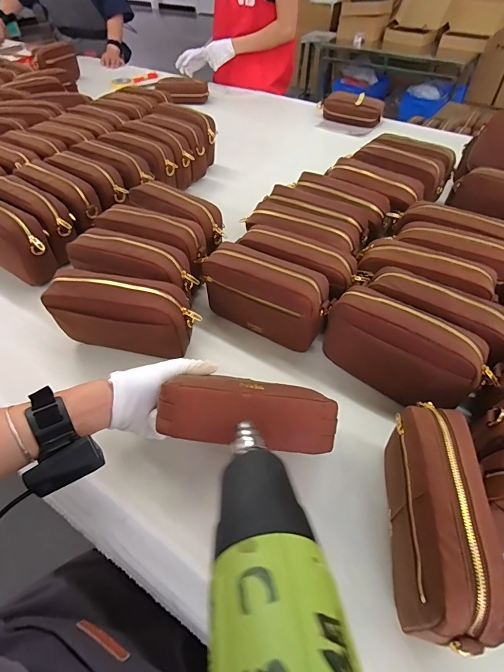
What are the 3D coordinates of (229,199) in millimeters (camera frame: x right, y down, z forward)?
(-55, -343, 900)

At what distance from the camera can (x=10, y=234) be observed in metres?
0.58

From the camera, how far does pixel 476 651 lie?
264mm

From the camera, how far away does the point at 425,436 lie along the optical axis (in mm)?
344

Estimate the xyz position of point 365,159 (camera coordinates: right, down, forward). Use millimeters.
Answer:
(240, -373, 759)

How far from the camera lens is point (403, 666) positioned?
0.33m

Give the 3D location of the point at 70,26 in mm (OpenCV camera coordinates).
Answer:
(-850, -1447, 1682)

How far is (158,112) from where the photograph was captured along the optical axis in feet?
2.94

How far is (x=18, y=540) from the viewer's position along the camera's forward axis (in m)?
0.64

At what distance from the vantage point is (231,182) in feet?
3.09

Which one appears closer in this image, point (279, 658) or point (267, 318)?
point (279, 658)

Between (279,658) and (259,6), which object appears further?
(259,6)

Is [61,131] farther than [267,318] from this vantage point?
Yes

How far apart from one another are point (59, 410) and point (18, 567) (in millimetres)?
462

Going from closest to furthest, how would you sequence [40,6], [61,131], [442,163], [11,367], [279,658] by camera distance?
1. [279,658]
2. [11,367]
3. [442,163]
4. [61,131]
5. [40,6]

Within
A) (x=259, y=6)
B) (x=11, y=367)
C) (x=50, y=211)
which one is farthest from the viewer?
(x=259, y=6)

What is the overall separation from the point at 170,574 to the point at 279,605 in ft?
0.82

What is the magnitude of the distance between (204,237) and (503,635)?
1.839 feet

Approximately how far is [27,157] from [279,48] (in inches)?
43.13

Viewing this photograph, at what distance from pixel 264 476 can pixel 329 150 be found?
1071 millimetres

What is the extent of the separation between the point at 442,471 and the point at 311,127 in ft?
3.76

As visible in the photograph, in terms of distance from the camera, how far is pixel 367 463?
0.45 m

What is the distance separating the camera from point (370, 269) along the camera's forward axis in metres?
0.54
